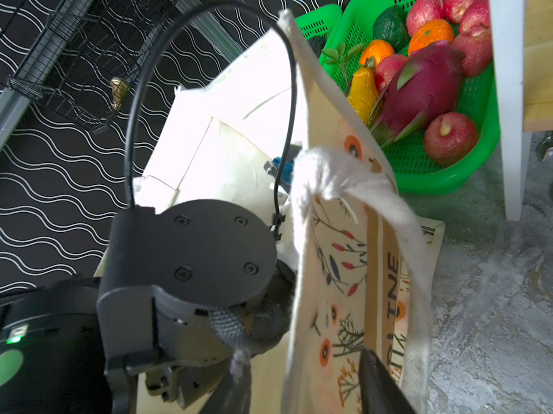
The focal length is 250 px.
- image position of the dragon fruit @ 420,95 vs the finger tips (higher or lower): higher
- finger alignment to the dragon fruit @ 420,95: 150 millimeters right, 75 millimeters up
